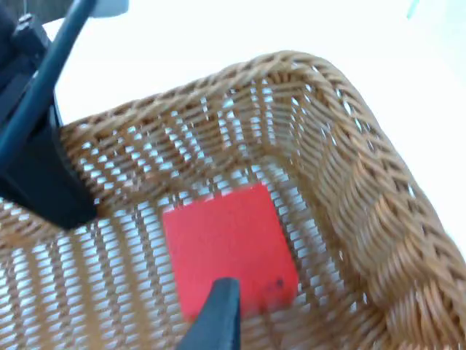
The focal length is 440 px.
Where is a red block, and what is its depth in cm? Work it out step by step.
Position in the image: (223, 236)
Edges: (173, 269), (285, 241)
Size in the image = sqrt((285 - 173)^2 + (269 - 241)^2) = 115 px
Actual size ≈ 4.9 cm
Depth = focal length * actual size / size in the image = 440 * 4.9 / 115 = 18.7 cm
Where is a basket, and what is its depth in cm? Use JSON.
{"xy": [279, 120], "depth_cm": 25.2}
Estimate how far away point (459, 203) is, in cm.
53.0
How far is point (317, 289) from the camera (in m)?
0.231
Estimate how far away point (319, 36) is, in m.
0.641
